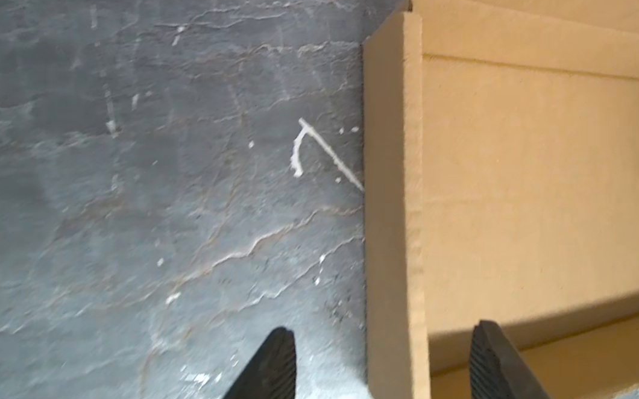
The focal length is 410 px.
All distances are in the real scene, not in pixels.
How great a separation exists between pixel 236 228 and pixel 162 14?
0.301 ft

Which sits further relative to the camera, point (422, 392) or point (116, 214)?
point (116, 214)

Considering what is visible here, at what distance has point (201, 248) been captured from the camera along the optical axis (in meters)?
0.19

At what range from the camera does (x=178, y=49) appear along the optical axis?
0.585 feet

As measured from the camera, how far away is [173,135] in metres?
0.18

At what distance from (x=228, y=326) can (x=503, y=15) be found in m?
0.17

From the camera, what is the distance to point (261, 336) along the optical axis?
197mm

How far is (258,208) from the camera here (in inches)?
7.59

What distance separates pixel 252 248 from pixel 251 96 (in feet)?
0.21

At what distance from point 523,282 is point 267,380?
0.631 feet

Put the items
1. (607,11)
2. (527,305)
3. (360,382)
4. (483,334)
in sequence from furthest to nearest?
(527,305) > (360,382) > (607,11) > (483,334)

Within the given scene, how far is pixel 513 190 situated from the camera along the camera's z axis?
22.7cm

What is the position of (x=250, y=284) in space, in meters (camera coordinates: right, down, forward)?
(-0.028, 0.033, 0.194)

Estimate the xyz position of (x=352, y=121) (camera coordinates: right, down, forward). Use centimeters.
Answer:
(1.7, -3.7, 20.2)

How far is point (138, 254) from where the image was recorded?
0.594ft

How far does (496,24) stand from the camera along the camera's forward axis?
165mm

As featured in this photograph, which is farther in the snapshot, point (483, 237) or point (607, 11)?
point (483, 237)

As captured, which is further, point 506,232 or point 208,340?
point 506,232

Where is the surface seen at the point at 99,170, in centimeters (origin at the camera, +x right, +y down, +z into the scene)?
(-8.4, -1.3, 17.5)

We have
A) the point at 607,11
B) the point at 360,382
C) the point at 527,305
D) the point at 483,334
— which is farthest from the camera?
the point at 527,305

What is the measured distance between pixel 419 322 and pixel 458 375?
0.280 ft

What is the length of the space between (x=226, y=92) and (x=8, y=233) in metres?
0.09

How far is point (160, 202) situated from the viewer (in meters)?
0.18
